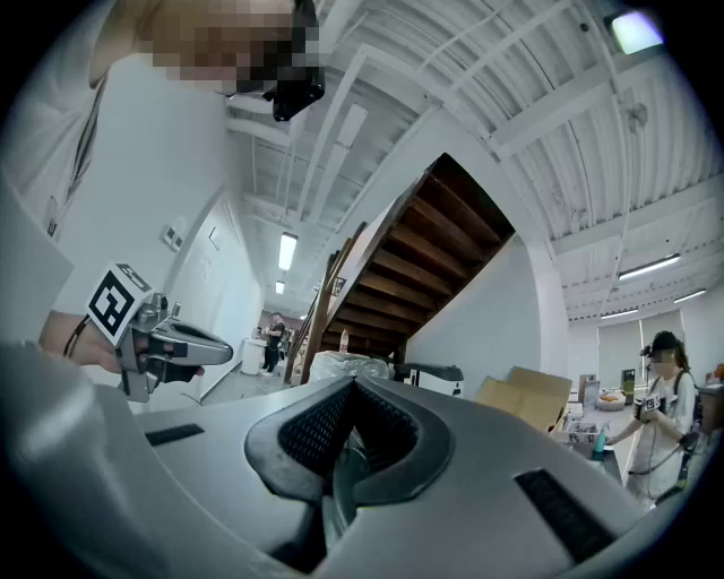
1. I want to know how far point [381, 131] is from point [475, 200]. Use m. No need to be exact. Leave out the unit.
0.98
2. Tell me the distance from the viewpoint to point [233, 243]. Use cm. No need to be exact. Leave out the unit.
166
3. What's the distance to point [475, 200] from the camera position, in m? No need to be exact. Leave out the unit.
1.25
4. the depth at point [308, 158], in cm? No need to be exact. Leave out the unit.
123
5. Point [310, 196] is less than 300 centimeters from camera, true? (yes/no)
Yes.
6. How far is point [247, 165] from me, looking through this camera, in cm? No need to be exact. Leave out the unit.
121
